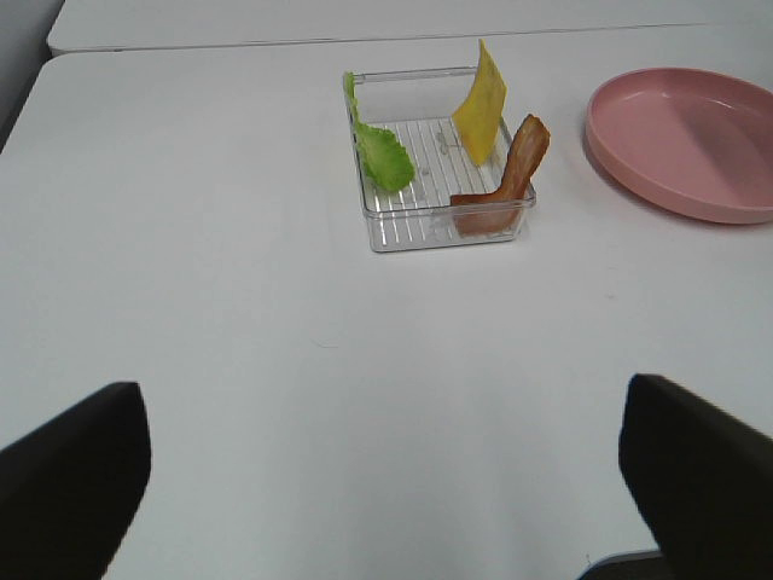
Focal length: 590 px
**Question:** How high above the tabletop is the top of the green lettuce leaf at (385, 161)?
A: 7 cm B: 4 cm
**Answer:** B

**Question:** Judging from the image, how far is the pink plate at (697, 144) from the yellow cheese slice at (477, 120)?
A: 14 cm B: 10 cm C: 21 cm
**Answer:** C

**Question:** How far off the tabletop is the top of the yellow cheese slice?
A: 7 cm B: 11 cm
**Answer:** A

